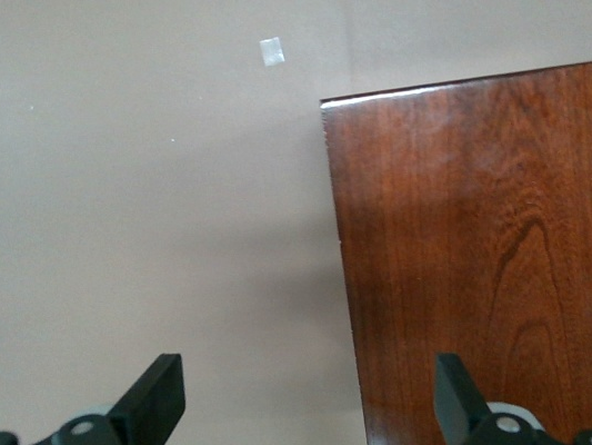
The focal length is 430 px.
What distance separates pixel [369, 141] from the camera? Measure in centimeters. Around 32.7 cm.
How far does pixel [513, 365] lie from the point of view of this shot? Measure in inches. 14.1 in from the camera.
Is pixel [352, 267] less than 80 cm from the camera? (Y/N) Y
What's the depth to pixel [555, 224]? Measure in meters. Approximately 0.328 m.
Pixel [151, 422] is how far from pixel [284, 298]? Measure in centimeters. My estimate is 45.7 cm.
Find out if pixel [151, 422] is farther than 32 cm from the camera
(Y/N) N
